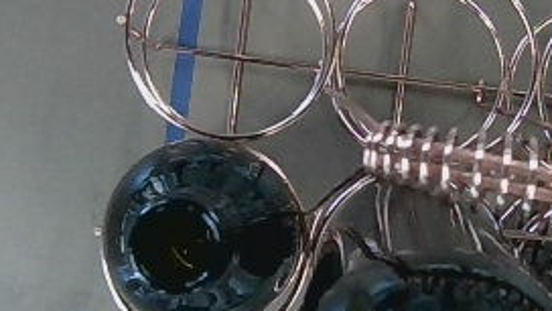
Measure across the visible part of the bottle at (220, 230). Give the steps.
True span ≈ 7.4 cm
Edge pixels: (104, 261), (298, 210)
Span in the image = √((298 - 104)² + (261 - 210)²) = 201 px
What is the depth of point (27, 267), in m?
0.498
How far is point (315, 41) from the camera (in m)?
0.510
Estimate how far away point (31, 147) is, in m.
0.494
